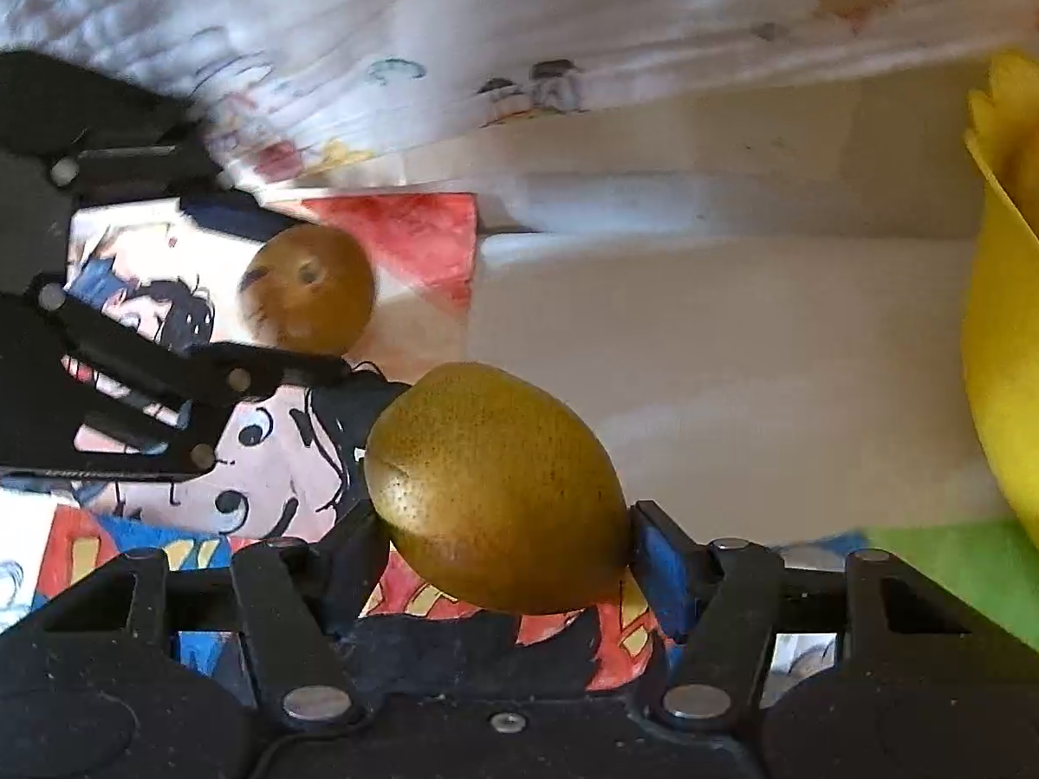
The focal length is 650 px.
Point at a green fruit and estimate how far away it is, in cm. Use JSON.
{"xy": [498, 496], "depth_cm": 11.7}
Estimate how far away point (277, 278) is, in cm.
19.4
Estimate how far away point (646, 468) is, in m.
0.202
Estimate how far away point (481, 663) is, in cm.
16.5
